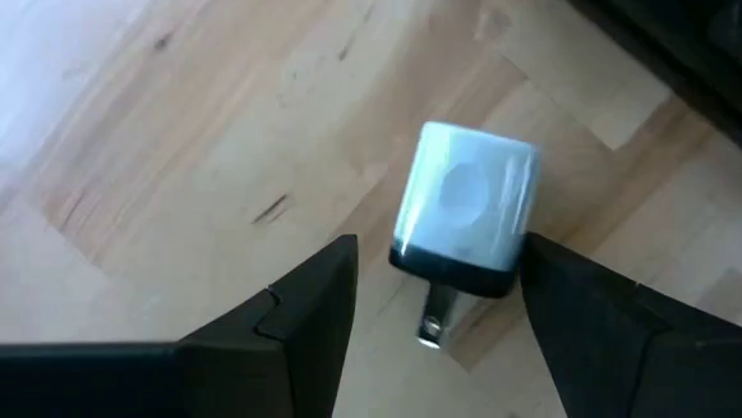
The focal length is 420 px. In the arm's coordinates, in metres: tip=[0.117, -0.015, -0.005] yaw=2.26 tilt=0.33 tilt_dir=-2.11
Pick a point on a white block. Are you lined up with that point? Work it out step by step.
White block: at (465, 214)
Spot straight below the gripper: (447, 255)
Offset right in the image ~ 0.004 m
Offset up in the image ~ 0.013 m
Image right, in the arm's axes = (cos(yaw), sin(yaw)) = (cos(2.26), sin(2.26)) = (-0.636, 0.772)
Image up, in the arm's axes = (-sin(yaw), cos(yaw)) = (-0.772, -0.636)
Move = offset right * image right + offset up * image up = 0.004 * (-0.636, 0.772) + 0.013 * (-0.772, -0.636) = (-0.013, -0.005) m
New position = tip + move = (0.117, -0.015) + (-0.013, -0.005) = (0.104, -0.020) m
Distance to move = sqrt((-0.013)**2 + (-0.005)**2) = 0.014 m
Lined up (within 0.02 m)? 0.014 < 0.02, so yes
